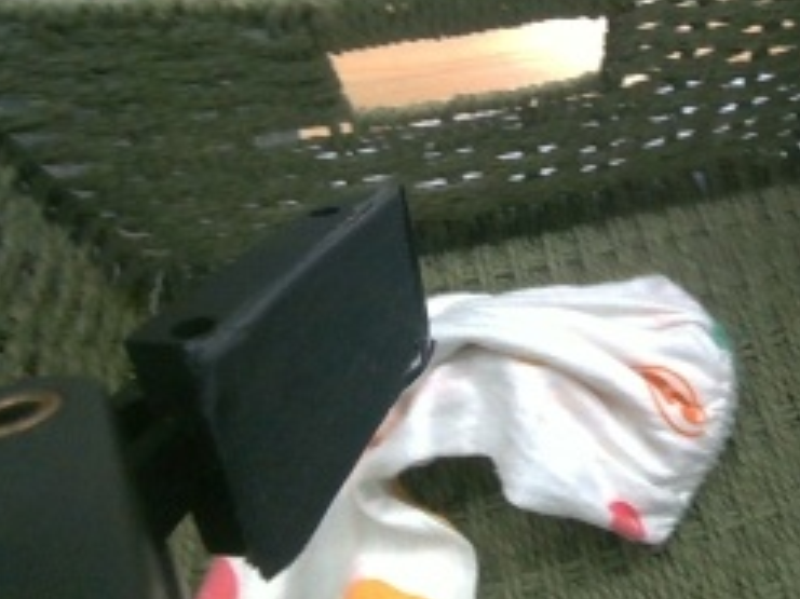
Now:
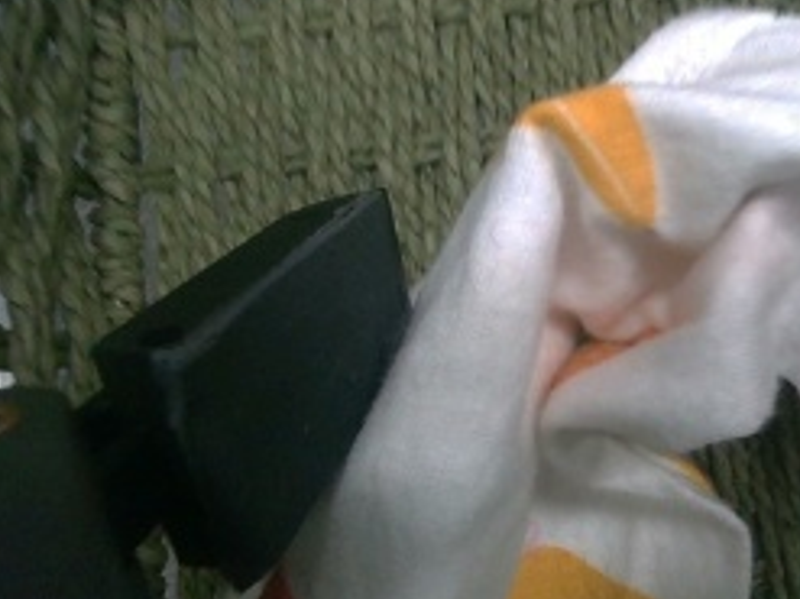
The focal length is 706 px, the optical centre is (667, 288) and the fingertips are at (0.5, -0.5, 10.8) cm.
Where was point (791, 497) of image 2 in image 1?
[516, 541]
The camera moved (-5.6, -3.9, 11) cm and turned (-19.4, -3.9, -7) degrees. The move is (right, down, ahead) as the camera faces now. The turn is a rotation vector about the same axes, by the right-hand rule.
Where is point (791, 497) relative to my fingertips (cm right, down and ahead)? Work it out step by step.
Same point in image 1: (516, 541)
Lens distortion: small
Without the rotation = (516, 541) rotated by (19.4, 3.9, 7) degrees = (559, 275)
Shift in x = 559 − 791 = -232 px
Pixels from centre = 559 − 667 = -108 px
Depth = (focal length × move right − pixels from centre × move ahead) / shift = (706 × (-5.6) − (-108) × 11) / (-232) = (-3953.6 − (-1188)) / (-232) = -2765.6 / (-232) = 11.9 cm
Right of the camera = (x − centre x) × depth / focal length = (791 − 667) × 11.9 / 706 = 2.1 cm
Down from the camera = (y − centre y) × depth / focal length = (497 − 288) × 11.9 / 706 = 3.5 cm
Offset = (right, down, depth) − fingertips = (2.1, 3.5, 11.9) − (0.5, -0.5, 10.8) = (1.6, 4.0, 1.1) cm
Between the fingers? no
